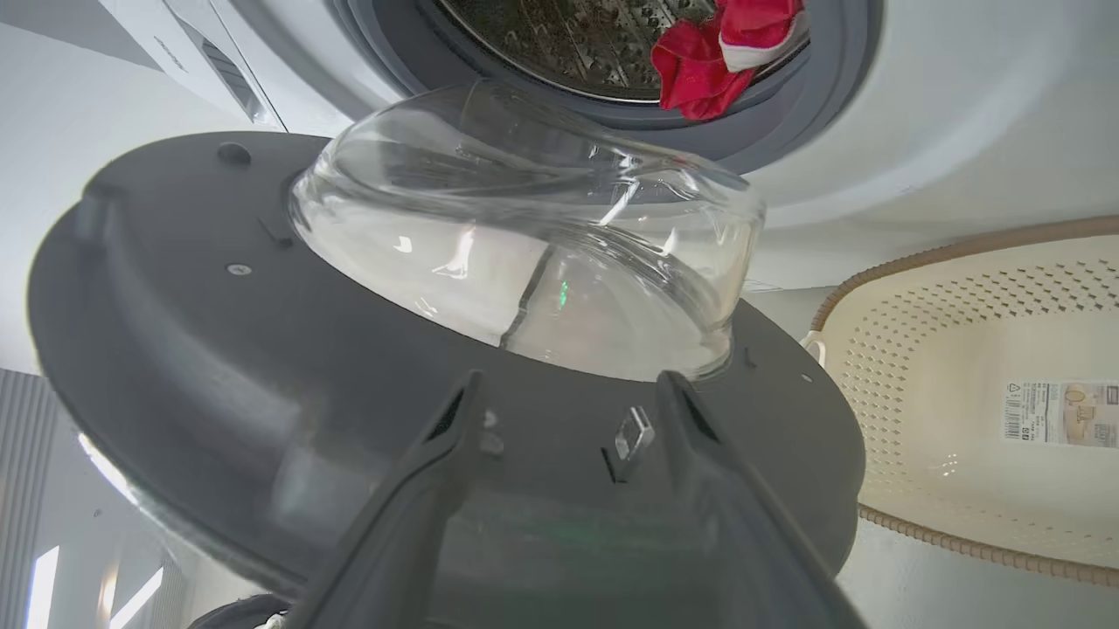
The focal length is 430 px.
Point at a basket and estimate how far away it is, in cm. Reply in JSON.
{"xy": [917, 349], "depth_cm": 41.0}
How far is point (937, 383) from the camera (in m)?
0.419
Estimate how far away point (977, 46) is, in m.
0.174
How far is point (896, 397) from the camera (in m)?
0.411
